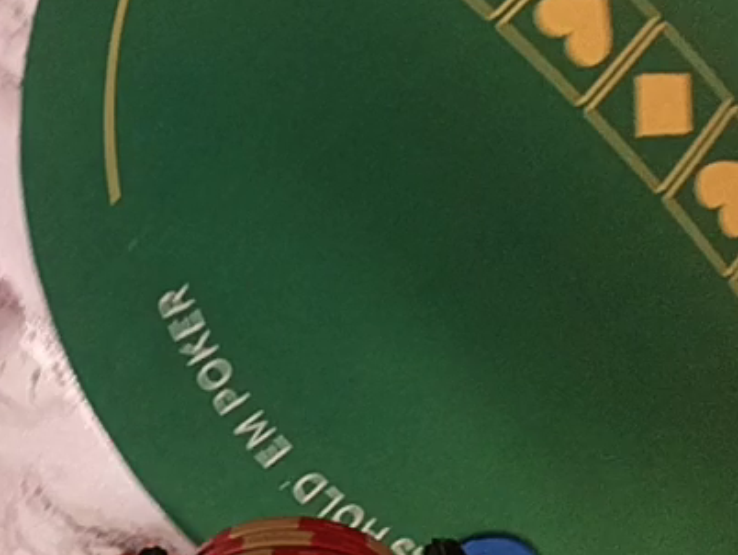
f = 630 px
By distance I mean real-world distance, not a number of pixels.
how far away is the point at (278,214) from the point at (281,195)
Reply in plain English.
Straight line: 0.6 centimeters.
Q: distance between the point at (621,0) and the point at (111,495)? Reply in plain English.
About 27.5 centimeters, straight-line.
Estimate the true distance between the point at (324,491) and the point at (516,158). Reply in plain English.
approx 13.7 centimeters
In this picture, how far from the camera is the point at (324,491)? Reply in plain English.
Roughly 21.8 centimeters.
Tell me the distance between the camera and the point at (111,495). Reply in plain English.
Looks like 21.5 centimeters.
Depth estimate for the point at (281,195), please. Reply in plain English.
Depth: 21.5 centimeters.
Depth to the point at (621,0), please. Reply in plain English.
22.2 centimeters.
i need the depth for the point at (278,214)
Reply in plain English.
Around 21.5 centimeters.
